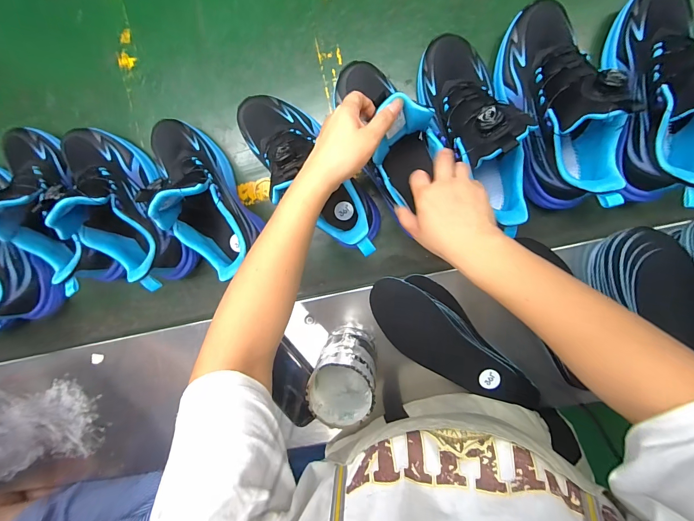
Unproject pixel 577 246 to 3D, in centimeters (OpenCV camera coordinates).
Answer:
(33.9, -2.1, 48.5)

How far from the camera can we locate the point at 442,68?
0.412 metres

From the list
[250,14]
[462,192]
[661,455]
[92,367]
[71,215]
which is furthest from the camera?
[92,367]

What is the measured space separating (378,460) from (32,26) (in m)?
0.758

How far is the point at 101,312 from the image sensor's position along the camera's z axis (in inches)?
21.68

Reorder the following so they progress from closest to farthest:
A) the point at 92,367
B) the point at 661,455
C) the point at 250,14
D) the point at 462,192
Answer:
the point at 661,455
the point at 462,192
the point at 250,14
the point at 92,367

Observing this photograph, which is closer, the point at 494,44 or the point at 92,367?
the point at 494,44

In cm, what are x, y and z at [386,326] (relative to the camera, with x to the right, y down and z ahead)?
(5.6, 9.3, 46.4)

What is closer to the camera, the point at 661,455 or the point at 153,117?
the point at 661,455

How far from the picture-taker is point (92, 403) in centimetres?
55.0

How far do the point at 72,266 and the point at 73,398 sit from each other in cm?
27.2

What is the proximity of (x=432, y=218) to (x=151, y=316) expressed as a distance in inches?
19.21

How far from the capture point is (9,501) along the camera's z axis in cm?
58.9

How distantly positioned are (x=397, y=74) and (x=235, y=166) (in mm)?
271

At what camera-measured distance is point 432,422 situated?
0.893 ft

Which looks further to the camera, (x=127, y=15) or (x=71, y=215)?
(x=127, y=15)

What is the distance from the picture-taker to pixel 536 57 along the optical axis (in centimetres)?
39.7

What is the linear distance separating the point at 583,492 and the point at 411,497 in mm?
112

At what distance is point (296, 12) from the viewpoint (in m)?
0.461

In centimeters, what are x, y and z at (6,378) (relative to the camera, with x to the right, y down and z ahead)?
(-56.4, 19.6, 54.4)

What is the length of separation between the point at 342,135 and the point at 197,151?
0.799 feet

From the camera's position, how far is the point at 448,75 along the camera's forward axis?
1.352 ft

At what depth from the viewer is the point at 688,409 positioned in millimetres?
205
